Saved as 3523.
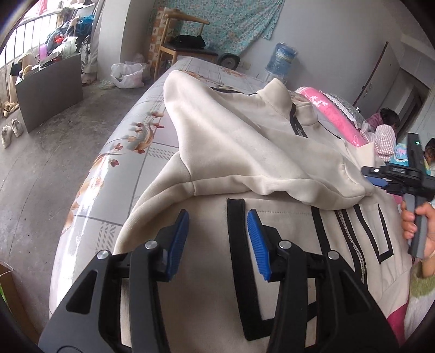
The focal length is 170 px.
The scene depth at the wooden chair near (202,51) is 107.2 cm.
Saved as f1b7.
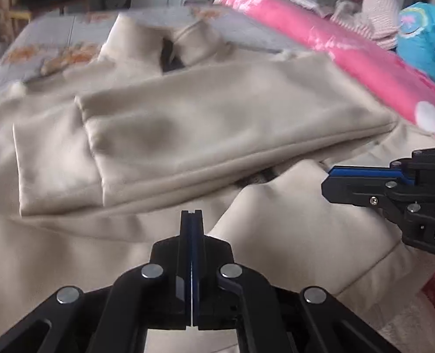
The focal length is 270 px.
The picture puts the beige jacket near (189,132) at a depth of 24.2 cm.
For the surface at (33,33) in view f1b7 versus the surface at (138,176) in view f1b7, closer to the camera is the surface at (138,176) in view f1b7.
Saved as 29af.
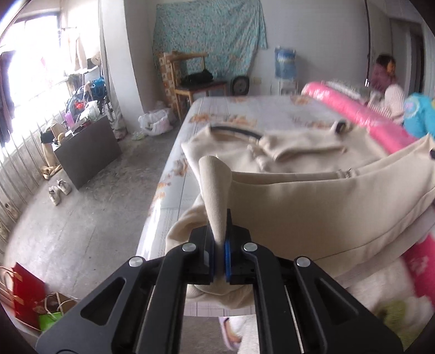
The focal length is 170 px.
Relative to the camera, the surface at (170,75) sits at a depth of 159.9 cm.
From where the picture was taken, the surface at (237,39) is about 152.1 cm away.
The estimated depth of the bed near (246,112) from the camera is 56.5 cm.
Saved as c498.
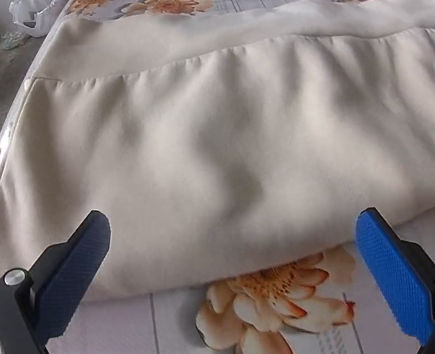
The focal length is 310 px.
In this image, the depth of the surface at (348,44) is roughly 20.2 cm.
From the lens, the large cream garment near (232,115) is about 18.9 cm away.
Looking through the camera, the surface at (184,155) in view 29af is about 38.1 cm away.
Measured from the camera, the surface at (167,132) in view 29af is 160.9 cm away.
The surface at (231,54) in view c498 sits 20.3 cm from the camera.
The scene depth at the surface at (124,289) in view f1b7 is 6.8 cm.
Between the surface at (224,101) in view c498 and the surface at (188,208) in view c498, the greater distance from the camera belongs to the surface at (224,101) in view c498.
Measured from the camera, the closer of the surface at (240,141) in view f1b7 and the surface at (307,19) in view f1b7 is the surface at (240,141) in view f1b7.
